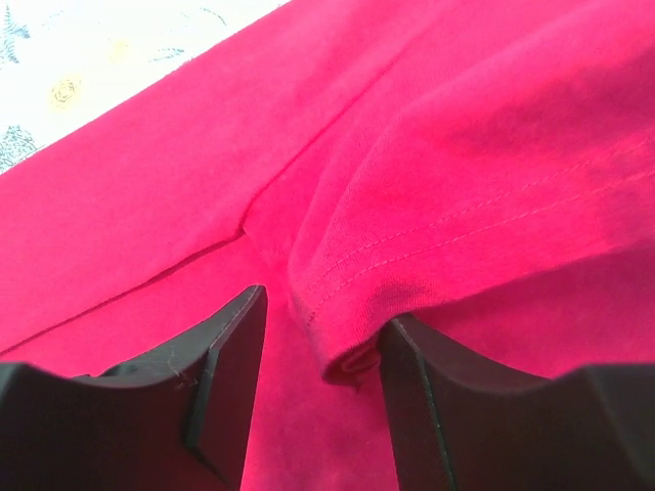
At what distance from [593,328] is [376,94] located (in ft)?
0.412

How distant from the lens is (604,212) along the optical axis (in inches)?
4.92

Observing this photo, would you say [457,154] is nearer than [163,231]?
Yes

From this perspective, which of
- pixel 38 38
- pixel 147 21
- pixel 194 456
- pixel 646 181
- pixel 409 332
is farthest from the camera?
pixel 38 38

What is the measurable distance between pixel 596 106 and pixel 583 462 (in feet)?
0.422

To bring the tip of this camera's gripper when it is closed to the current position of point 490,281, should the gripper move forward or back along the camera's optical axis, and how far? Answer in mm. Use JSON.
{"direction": "back", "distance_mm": 21}

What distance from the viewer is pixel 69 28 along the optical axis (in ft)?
0.852

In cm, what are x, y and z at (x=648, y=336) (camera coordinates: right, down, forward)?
(11.0, 2.9, 13.3)

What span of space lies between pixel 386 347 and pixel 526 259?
54 millimetres

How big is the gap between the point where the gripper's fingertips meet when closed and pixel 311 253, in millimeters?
17

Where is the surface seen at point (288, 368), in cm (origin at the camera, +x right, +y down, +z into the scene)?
(-1.3, 5.0, 16.7)

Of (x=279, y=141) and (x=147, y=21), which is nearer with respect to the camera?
(x=279, y=141)

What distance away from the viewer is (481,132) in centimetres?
13.3

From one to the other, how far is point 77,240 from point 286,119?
128 mm

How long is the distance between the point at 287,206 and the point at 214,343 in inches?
3.75

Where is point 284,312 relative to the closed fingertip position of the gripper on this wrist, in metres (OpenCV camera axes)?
(-0.014, 0.009, 0.023)

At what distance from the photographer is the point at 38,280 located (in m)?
0.213

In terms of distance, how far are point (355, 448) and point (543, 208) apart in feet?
0.359

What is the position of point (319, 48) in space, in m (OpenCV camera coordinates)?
(0.000, -0.096, 0.191)

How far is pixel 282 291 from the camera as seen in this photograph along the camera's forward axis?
0.174m

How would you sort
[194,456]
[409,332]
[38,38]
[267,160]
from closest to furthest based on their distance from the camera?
1. [194,456]
2. [409,332]
3. [267,160]
4. [38,38]

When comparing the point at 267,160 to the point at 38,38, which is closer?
the point at 267,160

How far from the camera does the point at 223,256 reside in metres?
0.186

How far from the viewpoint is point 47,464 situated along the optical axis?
39mm

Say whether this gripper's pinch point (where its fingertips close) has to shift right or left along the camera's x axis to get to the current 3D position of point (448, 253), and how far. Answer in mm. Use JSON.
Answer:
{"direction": "right", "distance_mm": 43}

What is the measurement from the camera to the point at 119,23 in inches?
9.69

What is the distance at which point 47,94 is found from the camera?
252 millimetres
